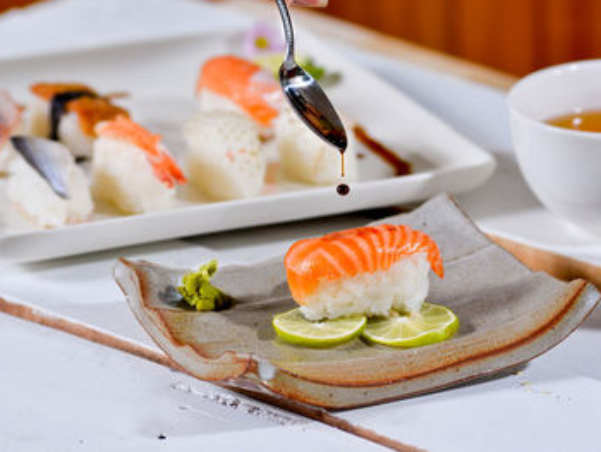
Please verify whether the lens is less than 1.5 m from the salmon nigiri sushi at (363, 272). Yes.
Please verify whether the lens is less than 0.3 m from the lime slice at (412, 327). No.
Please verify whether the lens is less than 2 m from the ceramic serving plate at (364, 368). Yes.
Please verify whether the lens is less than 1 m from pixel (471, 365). Yes.
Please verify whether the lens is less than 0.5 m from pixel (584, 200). No.
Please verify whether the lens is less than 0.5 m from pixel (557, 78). No.
